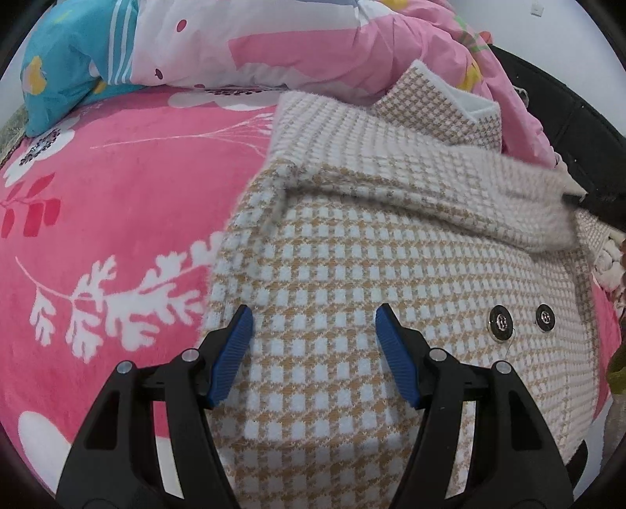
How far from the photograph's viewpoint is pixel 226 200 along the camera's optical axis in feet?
0.546

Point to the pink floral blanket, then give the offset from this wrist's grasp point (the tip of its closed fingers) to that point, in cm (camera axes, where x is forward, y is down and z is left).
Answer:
(117, 204), offset (1.5, -7.2, 16.1)

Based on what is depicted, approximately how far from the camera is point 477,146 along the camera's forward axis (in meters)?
0.287

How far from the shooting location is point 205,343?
0.269ft

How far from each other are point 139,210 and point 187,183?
0.045m

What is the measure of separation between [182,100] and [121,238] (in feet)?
0.957

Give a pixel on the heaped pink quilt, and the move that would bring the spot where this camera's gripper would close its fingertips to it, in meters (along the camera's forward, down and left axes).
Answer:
(313, 43), offset (0.106, -0.312, 0.001)

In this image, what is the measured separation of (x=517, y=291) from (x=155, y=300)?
26.7 cm

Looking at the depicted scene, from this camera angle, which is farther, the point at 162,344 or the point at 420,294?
the point at 420,294

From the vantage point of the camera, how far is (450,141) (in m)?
0.286

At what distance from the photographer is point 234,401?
0.280ft

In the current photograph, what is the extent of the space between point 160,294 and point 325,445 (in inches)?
4.63

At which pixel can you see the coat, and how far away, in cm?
(352, 274), 13.4 cm

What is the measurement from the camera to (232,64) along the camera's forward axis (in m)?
0.265

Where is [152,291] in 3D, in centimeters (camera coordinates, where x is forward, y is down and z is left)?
(11.6, 2.5, 9.5)

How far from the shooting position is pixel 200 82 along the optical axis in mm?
292

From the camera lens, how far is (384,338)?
103 mm

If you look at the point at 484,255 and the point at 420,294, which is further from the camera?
the point at 484,255

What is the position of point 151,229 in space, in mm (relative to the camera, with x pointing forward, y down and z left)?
(140, -14, 114)

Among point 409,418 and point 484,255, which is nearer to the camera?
point 409,418
